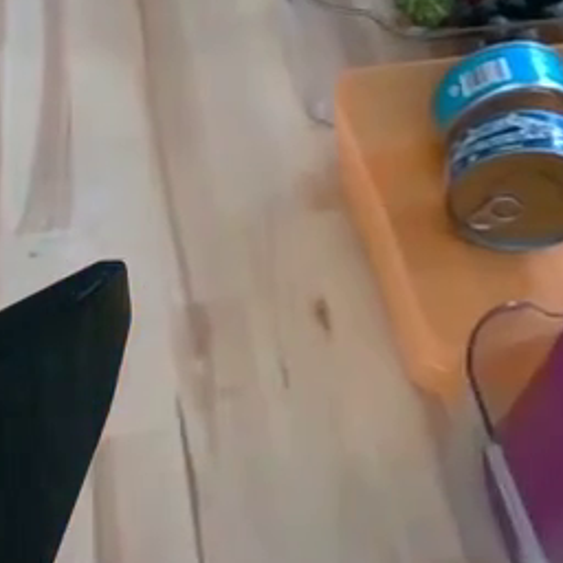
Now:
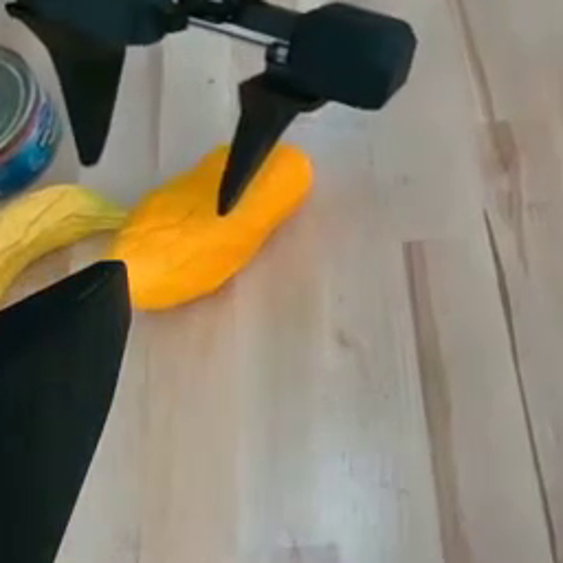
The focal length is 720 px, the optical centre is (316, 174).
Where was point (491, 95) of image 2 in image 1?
[190, 275]
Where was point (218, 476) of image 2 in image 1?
out of view
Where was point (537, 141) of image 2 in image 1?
[232, 321]
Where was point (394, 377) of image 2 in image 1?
out of view
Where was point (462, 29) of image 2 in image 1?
[166, 208]
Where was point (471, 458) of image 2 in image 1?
out of view
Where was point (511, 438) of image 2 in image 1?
out of view
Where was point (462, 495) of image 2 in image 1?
out of view
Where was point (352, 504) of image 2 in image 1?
out of view
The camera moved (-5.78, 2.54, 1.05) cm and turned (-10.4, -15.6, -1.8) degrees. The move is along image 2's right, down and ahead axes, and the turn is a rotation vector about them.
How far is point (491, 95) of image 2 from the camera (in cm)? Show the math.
Match in image 1: (190, 275)
Lens distortion: small
Corrected for the turn = (190, 275) rotated by (10.4, 15.6, 1.8) degrees = (387, 142)
Parallax in x = 387 - 491 = -104 px
Pixels from centre = 387 - 316 = 71 px
Depth = (focal length × move right - pixels from centre × move ahead) / parallax = (720 × (-5.78) - 71 × 1.05) / (-104) = (-4161.6 - 74.55) / (-104) = -4236.15 / (-104) = 40.7 cm
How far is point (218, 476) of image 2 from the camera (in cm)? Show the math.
Match in image 1: out of view, so can't triangulate
Depth ≈ 32.3 cm
